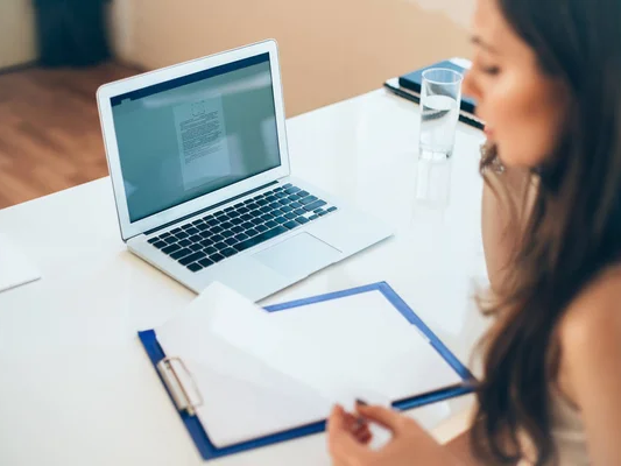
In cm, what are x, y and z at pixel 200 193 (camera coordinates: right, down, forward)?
(-17, -6, 112)

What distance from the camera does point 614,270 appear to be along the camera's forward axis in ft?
2.04

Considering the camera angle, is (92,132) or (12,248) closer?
(12,248)

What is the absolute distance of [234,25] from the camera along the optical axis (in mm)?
2873

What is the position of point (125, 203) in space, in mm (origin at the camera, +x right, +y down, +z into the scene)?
(-260, -42, 1036)

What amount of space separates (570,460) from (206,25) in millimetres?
2608

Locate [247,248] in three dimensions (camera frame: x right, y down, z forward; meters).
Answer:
(-0.09, 0.02, 1.06)

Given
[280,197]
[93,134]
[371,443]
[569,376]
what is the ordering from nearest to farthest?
[569,376] < [371,443] < [280,197] < [93,134]

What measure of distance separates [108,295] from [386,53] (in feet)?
5.07

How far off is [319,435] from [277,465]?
6 centimetres

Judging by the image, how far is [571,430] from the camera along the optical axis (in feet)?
2.39

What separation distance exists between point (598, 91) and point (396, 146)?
83 cm

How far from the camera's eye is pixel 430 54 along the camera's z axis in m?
2.14

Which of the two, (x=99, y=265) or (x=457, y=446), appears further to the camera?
(x=99, y=265)

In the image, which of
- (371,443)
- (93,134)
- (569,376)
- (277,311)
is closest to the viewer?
(569,376)

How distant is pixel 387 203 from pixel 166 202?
14.2 inches

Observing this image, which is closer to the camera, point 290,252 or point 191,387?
point 191,387

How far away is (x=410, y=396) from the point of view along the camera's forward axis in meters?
0.82

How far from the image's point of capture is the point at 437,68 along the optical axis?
1545mm

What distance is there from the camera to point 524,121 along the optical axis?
632mm

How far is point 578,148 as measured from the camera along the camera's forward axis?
1.98 ft

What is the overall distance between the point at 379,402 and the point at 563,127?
0.36m

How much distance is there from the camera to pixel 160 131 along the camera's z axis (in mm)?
1050
